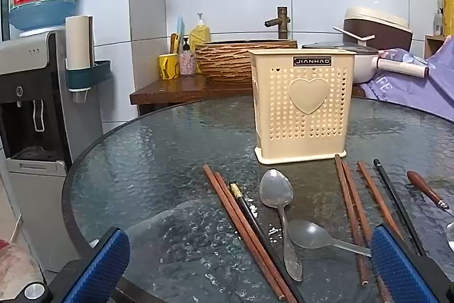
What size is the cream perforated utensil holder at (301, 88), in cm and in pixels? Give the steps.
Real span ≈ 13.5 cm
Opposite edges: (254, 107), (350, 104)
Span in the image = √((350 - 254)² + (107 - 104)²) = 96 px
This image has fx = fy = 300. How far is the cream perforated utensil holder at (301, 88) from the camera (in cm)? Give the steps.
Distance from the camera = focal length · real span / span in the image = 300 · 13.5 / 96 = 42.2 cm
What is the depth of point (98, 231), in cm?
27.7
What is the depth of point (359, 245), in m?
0.252
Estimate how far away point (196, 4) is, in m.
1.289
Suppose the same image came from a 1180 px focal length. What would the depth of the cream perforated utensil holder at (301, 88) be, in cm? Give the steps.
Distance from the camera = focal length · real span / span in the image = 1180 · 13.5 / 96 = 165.9 cm
